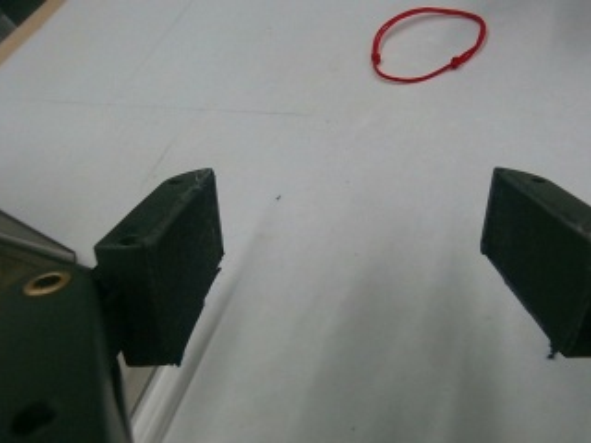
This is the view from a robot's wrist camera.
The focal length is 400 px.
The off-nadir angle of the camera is 38°.
